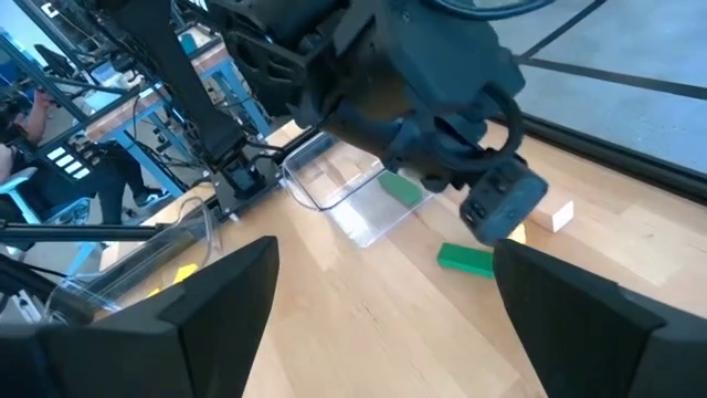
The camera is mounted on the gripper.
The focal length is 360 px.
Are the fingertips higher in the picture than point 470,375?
Yes.
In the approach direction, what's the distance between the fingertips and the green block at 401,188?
About 385 millimetres.
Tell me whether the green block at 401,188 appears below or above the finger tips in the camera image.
In the camera image, the green block at 401,188 is above the finger tips.
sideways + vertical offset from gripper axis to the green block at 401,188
It's 62 millimetres to the right and 115 millimetres down in the gripper's frame.
